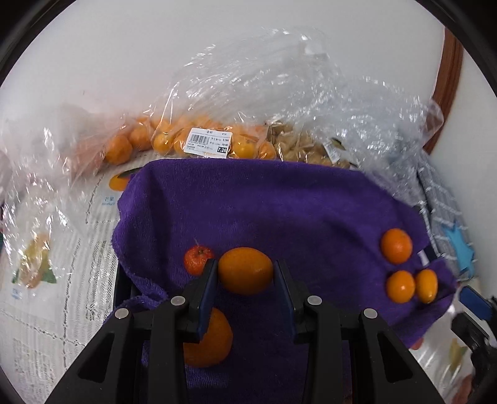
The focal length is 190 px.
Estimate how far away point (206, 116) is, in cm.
23.0
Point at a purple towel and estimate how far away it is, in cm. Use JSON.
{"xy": [280, 202], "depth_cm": 20.1}
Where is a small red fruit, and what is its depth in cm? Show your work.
Pixel: (196, 259)
Edges: (186, 271), (206, 247)
Size in pixels = sqrt((206 - 186)^2 + (271 - 247)^2) = 31 px
Actual size: about 2.2 cm
Distance from the camera = focal length * actual size / size in pixels = 190 * 2.2 / 31 = 13.5 cm
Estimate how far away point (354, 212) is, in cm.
21.2
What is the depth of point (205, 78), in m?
0.212
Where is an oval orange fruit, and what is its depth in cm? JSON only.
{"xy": [245, 271], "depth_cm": 11.1}
